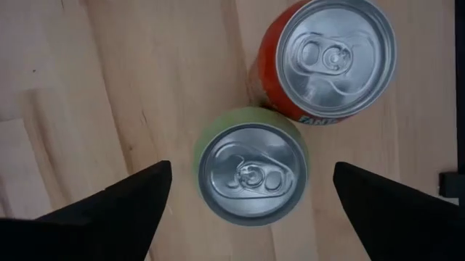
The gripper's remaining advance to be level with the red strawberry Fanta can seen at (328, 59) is 0.6 in.
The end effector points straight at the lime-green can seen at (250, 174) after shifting 0.1 in left and 0.1 in down.
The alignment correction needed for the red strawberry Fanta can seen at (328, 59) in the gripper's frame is 1.3 in right and 2.0 in up.
